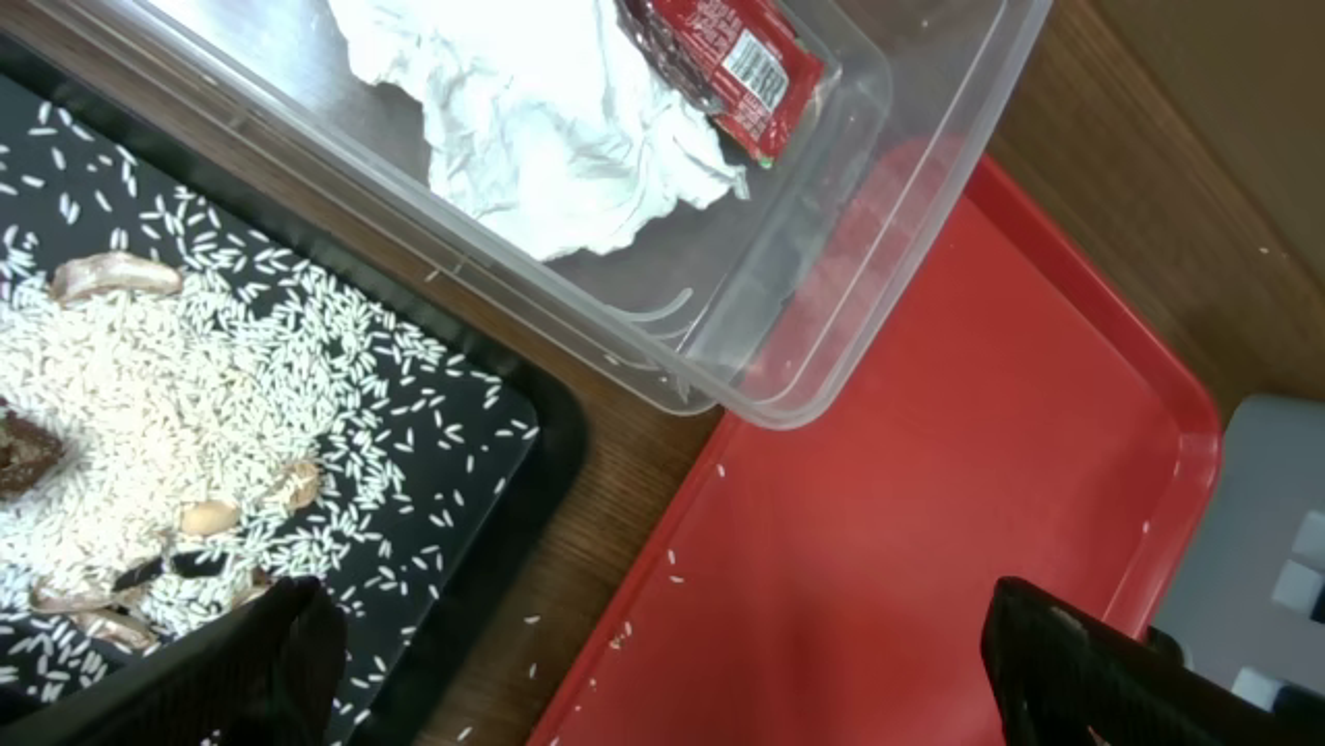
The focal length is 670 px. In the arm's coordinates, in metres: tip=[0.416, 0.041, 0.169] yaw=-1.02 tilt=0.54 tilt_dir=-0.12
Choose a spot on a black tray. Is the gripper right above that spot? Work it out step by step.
Black tray: at (487, 488)
Spot straight below the gripper: (501, 442)
Error right in the image ≈ -0.005 m
Error up in the image ≈ -0.018 m
Image right, in the arm's axes = (cos(yaw), sin(yaw)) = (cos(-1.02), sin(-1.02)) = (0.523, -0.852)
Image up, in the arm's axes = (-sin(yaw), cos(yaw)) = (0.852, 0.523)
Move = error right * image right + error up * image up = -0.005 * (0.523, -0.852) + (-0.018) * (0.852, 0.523) = (-0.018, -0.005) m
Target = tip + move = (0.416, 0.041) + (-0.018, -0.005) = (0.398, 0.036) m
Length of the move = sqrt((-0.018)^2 + (-0.005)^2) = 0.019 m
Lined up (within 0.02 m)? 0.019 < 0.02, so yes
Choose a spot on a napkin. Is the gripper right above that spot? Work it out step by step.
Napkin: at (551, 144)
Spot straight below the gripper: (501, 442)
Error right in the image ≈ 0.016 m
Error up in the image ≈ 0.111 m
Image right, in the arm's axes = (cos(yaw), sin(yaw)) = (cos(-1.02), sin(-1.02)) = (0.523, -0.852)
Image up, in the arm's axes = (-sin(yaw), cos(yaw)) = (0.852, 0.523)
Move = error right * image right + error up * image up = 0.016 * (0.523, -0.852) + 0.111 * (0.852, 0.523) = (0.103, 0.044) m
Target = tip + move = (0.416, 0.041) + (0.103, 0.044) = (0.519, 0.085) m
Length of the move = sqrt(0.103^2 + 0.044^2) = 0.112 m
Lined up (within 0.02 m)? 0.112 >= 0.02, so no
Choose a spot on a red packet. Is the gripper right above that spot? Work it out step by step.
Red packet: at (723, 50)
Spot straight below the gripper: (501, 442)
Error right in the image ≈ 0.082 m
Error up in the image ≈ 0.154 m
Image right, in the arm's axes = (cos(yaw), sin(yaw)) = (cos(-1.02), sin(-1.02)) = (0.523, -0.852)
Image up, in the arm's axes = (-sin(yaw), cos(yaw)) = (0.852, 0.523)
Move = error right * image right + error up * image up = 0.082 * (0.523, -0.852) + 0.154 * (0.852, 0.523) = (0.174, 0.011) m
Target = tip + move = (0.416, 0.041) + (0.174, 0.011) = (0.590, 0.052) m
Length of the move = sqrt(0.174^2 + 0.011^2) = 0.174 m
Lined up (within 0.02 m)? 0.174 >= 0.02, so no
